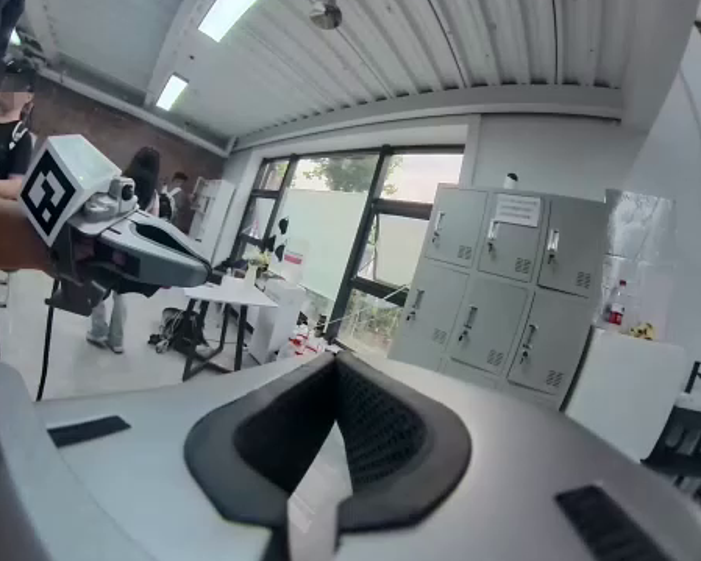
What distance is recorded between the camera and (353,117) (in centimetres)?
214.5

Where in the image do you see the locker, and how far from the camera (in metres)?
[492, 307], 1.076 metres

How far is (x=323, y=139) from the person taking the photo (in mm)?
2554

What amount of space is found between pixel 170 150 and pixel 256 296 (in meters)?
3.889

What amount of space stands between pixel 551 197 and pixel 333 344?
2.238 meters

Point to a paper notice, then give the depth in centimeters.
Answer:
[515, 210], 102.9 centimeters

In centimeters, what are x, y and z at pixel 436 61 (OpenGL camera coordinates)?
(72.1, 168.5, -132.8)

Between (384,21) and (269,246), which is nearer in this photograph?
(384,21)

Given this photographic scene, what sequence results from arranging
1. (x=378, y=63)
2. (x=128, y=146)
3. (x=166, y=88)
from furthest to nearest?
(x=128, y=146) → (x=166, y=88) → (x=378, y=63)

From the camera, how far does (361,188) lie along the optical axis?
8.430ft

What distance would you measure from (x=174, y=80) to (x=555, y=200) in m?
3.486

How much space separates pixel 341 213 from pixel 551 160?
2.114 metres

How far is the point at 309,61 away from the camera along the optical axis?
160.5cm

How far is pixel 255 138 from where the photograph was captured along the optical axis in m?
3.399

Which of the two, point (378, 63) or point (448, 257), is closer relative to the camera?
point (448, 257)

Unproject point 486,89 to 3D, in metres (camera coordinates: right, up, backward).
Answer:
(1.133, 1.469, -1.374)

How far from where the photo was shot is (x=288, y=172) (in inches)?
129.64

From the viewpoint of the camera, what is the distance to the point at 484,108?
4.713 ft

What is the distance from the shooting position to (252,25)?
46.63 inches
